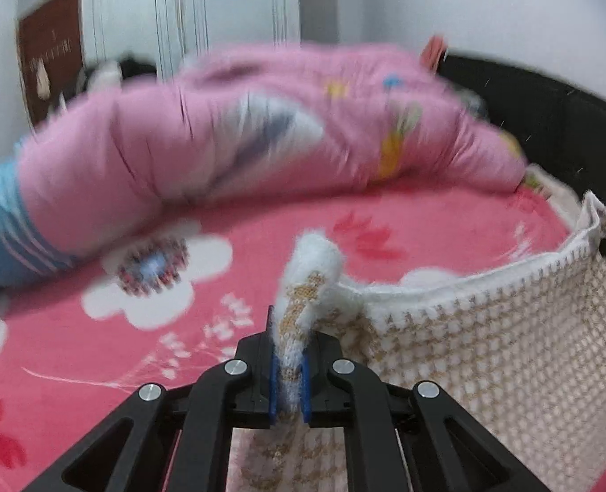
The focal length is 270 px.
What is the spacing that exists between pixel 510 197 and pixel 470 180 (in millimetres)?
144

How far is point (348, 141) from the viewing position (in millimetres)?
493

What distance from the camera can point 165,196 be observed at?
46.3cm

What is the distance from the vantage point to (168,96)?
38.5 cm

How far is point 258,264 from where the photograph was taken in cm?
39.5

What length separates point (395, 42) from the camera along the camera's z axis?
1540 millimetres

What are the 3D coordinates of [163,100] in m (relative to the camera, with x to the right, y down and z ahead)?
(-0.230, -0.248, 0.374)

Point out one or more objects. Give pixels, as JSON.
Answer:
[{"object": "black padded headboard", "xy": [550, 118]}]

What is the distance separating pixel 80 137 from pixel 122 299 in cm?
26.8

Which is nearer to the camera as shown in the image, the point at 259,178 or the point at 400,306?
the point at 400,306

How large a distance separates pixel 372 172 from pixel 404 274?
25.3 centimetres

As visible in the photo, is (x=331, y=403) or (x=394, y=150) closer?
(x=331, y=403)

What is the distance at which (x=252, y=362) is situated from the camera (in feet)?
0.28

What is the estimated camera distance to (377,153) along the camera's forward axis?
1.701 ft

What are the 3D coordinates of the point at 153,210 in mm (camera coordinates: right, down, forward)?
(-287, -70, 472)

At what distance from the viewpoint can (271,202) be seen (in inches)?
20.88

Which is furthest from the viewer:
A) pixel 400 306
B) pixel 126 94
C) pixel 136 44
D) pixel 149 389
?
pixel 136 44

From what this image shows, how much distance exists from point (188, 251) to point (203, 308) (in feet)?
0.43
